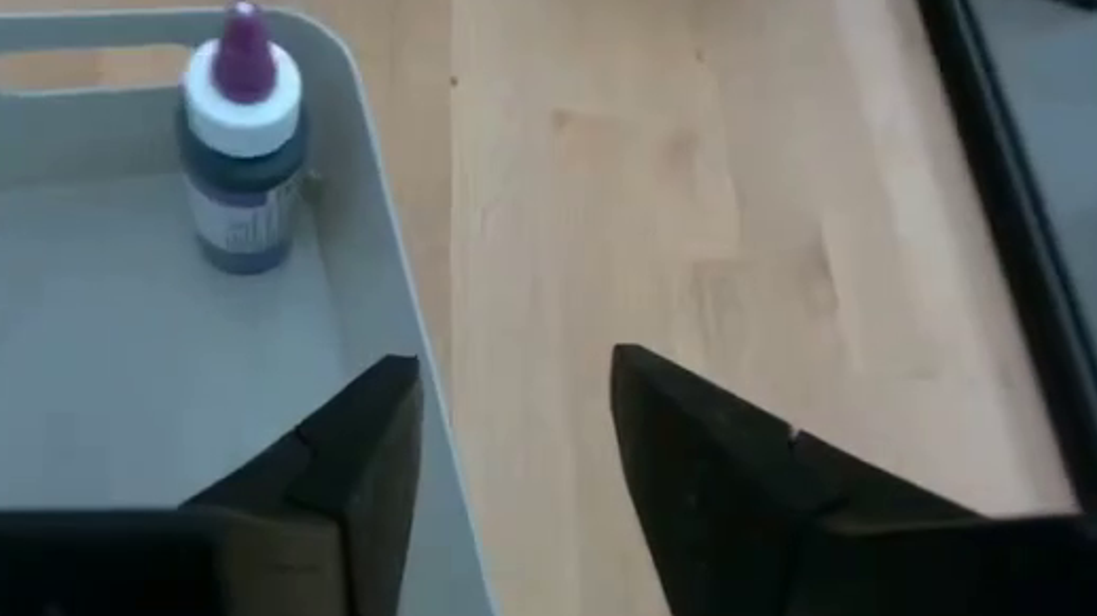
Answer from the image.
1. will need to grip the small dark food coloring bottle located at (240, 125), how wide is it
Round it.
around 0.03 m
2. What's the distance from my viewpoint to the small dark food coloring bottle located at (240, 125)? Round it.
around 0.17 m
